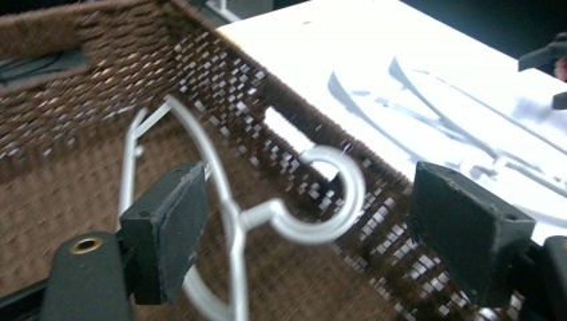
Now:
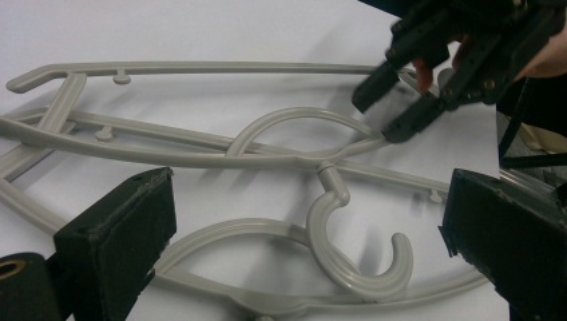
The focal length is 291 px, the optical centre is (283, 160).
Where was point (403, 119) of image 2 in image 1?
moved
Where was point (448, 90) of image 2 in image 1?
moved
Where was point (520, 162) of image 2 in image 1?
out of view
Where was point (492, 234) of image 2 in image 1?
on the gripper
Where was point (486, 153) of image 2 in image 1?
out of view
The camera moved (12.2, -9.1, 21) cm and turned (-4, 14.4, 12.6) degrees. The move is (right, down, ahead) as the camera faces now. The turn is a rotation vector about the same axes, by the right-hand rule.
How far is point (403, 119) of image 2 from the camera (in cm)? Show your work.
In image 1: it moved, so can't triangulate
Estimated depth ≈ 20.2 cm
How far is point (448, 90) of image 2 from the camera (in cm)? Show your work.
In image 1: it moved, so can't triangulate
Estimated depth ≈ 19.0 cm
